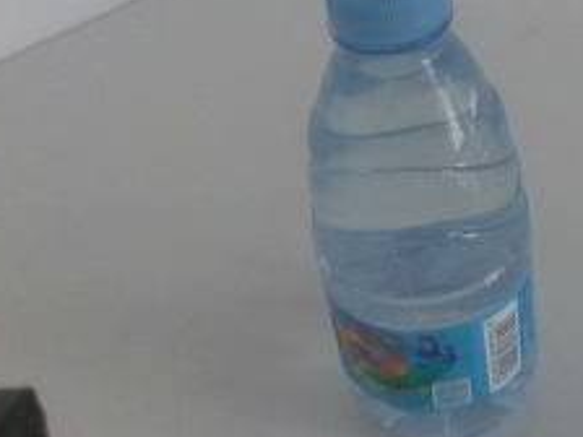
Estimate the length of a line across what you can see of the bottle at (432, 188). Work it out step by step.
True size ≈ 6.2 cm
Edge pixels: (310, 200), (522, 181)
Size in pixels = √((522 − 310)² + (200 − 181)²) = 213 px
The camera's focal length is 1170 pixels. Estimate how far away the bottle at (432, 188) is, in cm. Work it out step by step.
Distance = focal length × true size ÷ size in pixels = 1170 × 6.2 ÷ 213 = 34.1 cm
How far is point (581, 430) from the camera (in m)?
0.377
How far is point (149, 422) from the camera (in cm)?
40.0
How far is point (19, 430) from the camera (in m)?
0.107
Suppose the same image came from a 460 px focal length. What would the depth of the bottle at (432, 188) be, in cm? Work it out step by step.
Distance = focal length × true size ÷ size in pixels = 460 × 6.2 ÷ 213 = 13.4 cm
